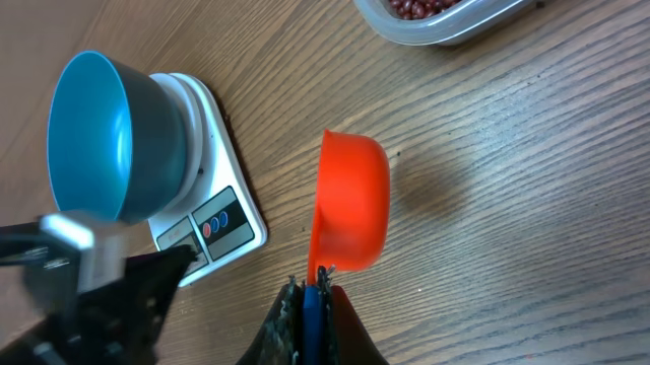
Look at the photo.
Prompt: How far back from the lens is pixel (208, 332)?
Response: 360 mm.

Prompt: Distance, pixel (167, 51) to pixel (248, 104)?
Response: 159 mm.

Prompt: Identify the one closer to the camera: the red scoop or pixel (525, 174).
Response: The red scoop.

